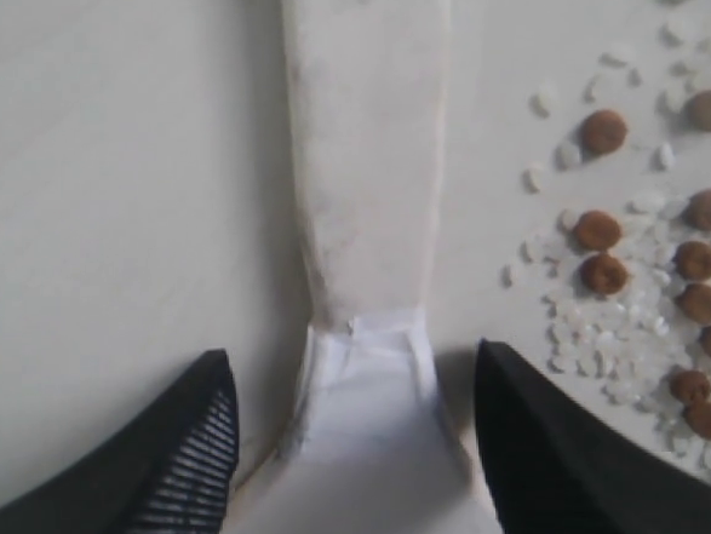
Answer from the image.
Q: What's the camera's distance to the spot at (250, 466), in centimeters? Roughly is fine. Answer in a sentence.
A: The depth of the spot at (250, 466) is 14 cm.
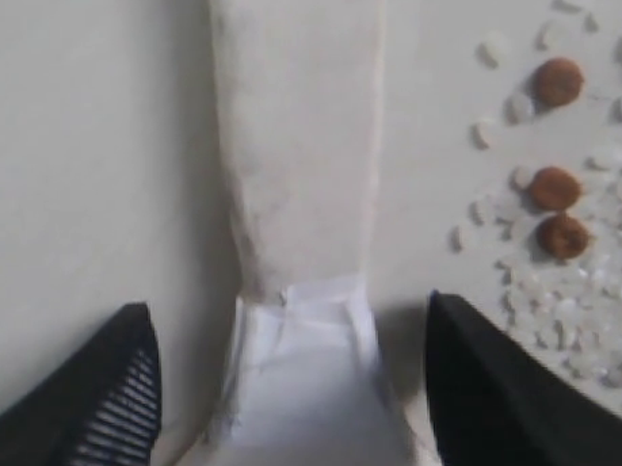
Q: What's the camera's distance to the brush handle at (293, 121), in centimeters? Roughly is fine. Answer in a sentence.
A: The depth of the brush handle at (293, 121) is 10 cm.
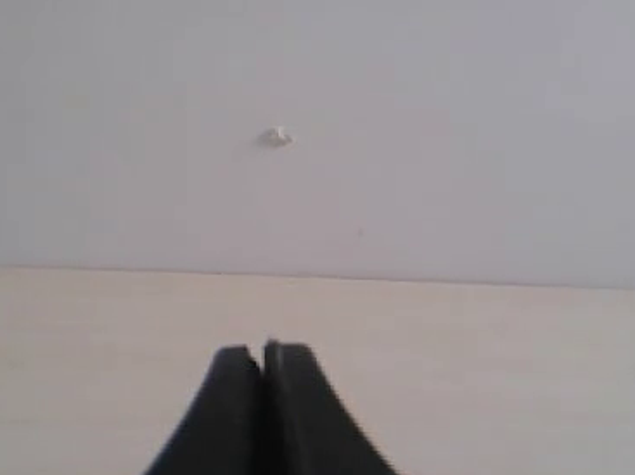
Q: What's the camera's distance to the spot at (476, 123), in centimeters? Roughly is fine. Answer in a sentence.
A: The depth of the spot at (476, 123) is 69 cm.
